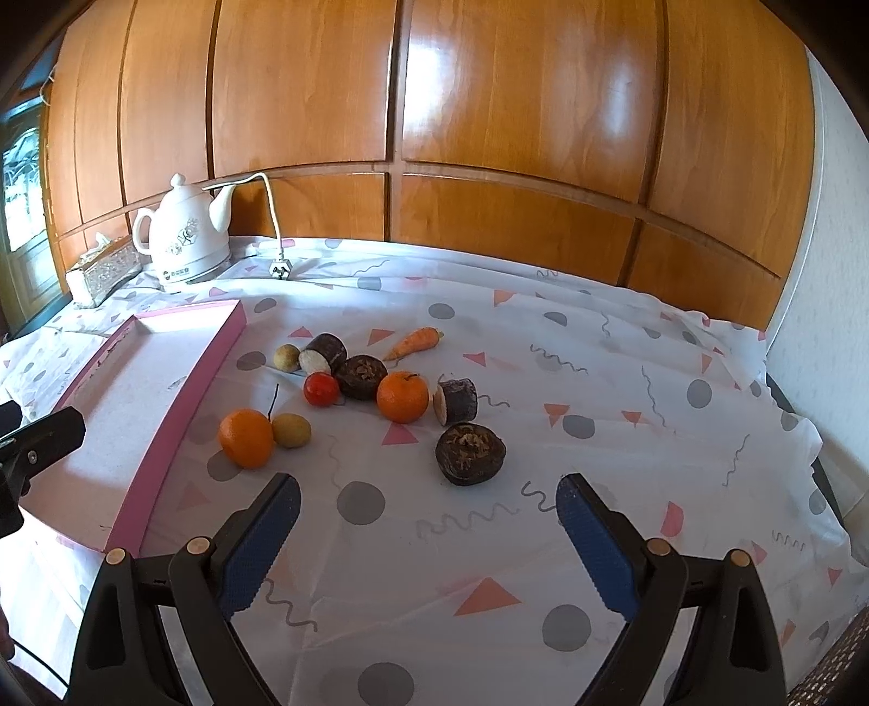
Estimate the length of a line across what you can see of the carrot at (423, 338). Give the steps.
True size ≈ 5.6 cm
Opposite edges: (389, 350), (442, 332)
Apparent size = √((442 - 389)² + (350 - 332)²) = 56 px
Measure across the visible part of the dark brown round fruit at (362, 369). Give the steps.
True size ≈ 4.0 cm
Opposite edges: (349, 397), (370, 355)
Apparent size = √((370 - 349)² + (397 - 355)²) = 47 px
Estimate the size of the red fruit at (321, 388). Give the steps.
True size ≈ 2.7 cm
Opposite edges: (321, 372), (321, 406)
Apparent size = 406 - 372 = 34 px
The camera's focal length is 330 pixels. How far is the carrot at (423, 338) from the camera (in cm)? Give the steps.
Distance = focal length · true size / apparent size = 330 · 5.6 / 56 = 33.0 cm
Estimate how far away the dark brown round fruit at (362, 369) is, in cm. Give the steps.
Distance = focal length · true size / apparent size = 330 · 4.0 / 47 = 28.1 cm
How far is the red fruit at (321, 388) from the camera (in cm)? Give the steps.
Distance = focal length · true size / apparent size = 330 · 2.7 / 34 = 26.2 cm
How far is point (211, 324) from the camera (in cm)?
33.2
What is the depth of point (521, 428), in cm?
26.0
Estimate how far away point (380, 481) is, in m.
0.212
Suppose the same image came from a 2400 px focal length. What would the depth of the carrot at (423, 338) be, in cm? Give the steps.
Distance = focal length · true size / apparent size = 2400 · 5.6 / 56 = 240.0 cm
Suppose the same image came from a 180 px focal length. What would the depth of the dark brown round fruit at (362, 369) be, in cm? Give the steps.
Distance = focal length · true size / apparent size = 180 · 4.0 / 47 = 15.3 cm
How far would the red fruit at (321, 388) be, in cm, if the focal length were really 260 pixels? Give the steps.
Distance = focal length · true size / apparent size = 260 · 2.7 / 34 = 20.6 cm
